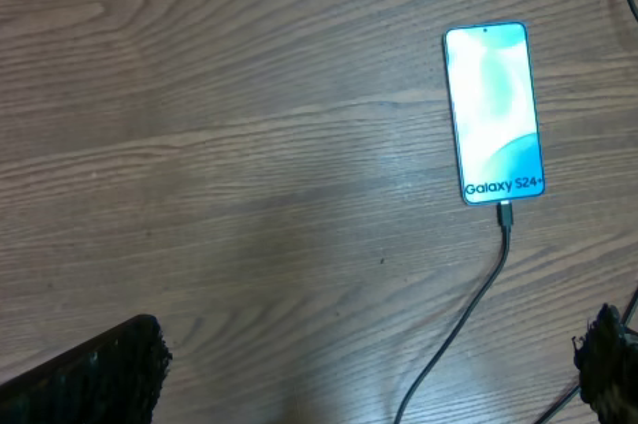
1. Compute the distance along the gripper's forward axis from the finger tips to the phone at [485, 47]. Answer in m. Just the number.
0.339
2. can u tell if the phone at [485, 47] is left or right of gripper
right
